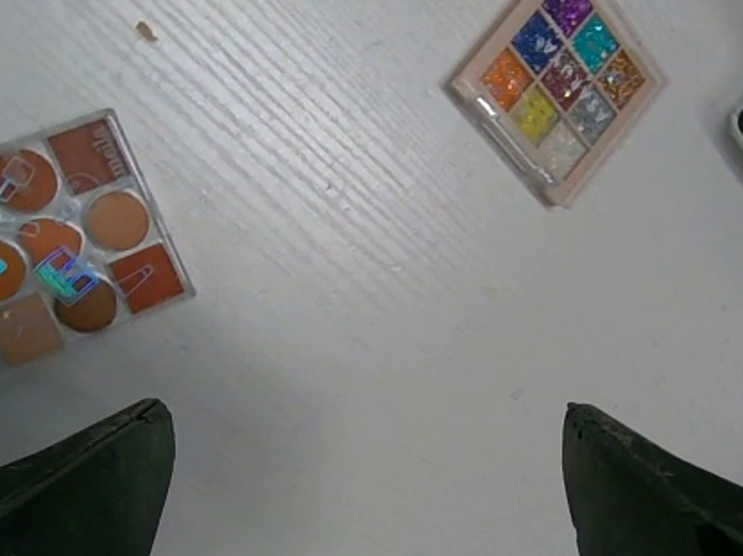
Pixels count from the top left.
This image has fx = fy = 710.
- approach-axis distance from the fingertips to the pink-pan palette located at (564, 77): 172 mm
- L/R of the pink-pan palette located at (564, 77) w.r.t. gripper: Right
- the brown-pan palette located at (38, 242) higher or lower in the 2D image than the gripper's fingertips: Higher
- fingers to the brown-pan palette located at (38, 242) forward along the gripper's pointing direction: 80 mm
